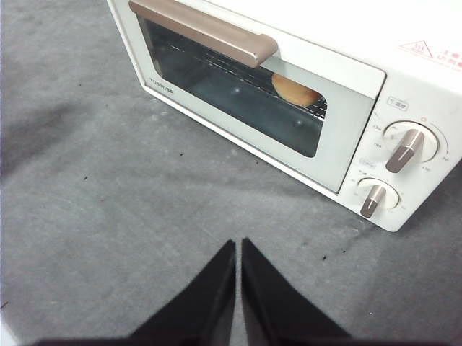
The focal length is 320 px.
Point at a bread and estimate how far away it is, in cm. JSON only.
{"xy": [292, 91], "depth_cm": 31.3}
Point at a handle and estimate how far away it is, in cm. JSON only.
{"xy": [250, 48], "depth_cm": 23.4}
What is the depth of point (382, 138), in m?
0.243
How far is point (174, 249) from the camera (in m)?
0.361
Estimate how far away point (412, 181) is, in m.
0.255
